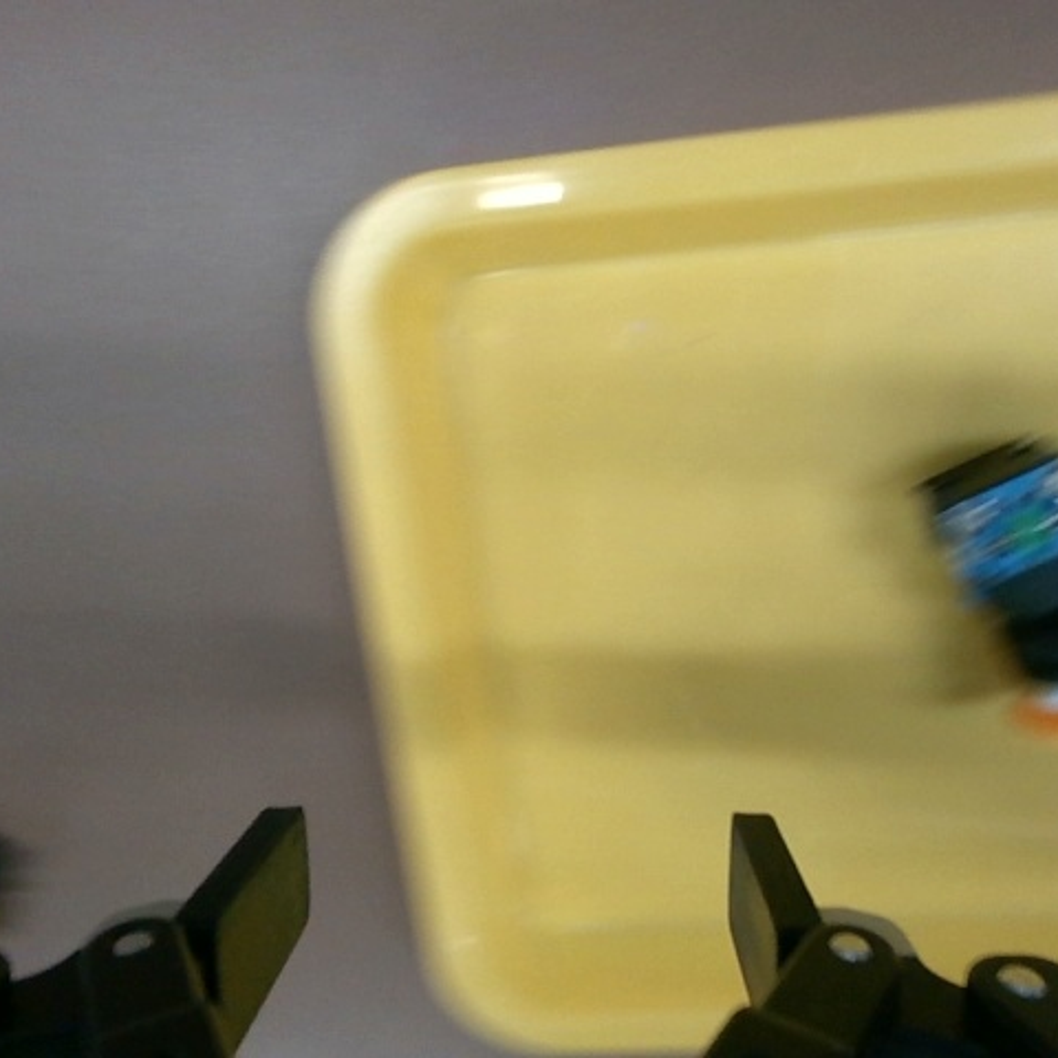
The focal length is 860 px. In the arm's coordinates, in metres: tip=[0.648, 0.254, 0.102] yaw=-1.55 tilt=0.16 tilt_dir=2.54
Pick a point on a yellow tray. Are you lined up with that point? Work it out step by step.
Yellow tray: at (642, 386)
Going straight down, the gripper lands at: (573, 644)
Error right in the picture ≈ 0.022 m
Error up in the picture ≈ 0.079 m
Picture right, in the arm's axes = (cos(yaw), sin(yaw)) = (cos(-1.55), sin(-1.55)) = (0.021, -1.000)
Picture up, in the arm's axes = (-sin(yaw), cos(yaw)) = (1.000, 0.021)
Move = error right × picture right + error up × picture up = 0.022 × (0.021, -1.000) + 0.079 × (1.000, 0.021) = (0.079, -0.020) m
New position = tip + move = (0.648, 0.254) + (0.079, -0.020) = (0.727, 0.234) m
Length of the move = √(0.079² + (-0.020)²) = 0.081 m
Lined up (within 0.02 m)? 0.081 ≥ 0.02, so no
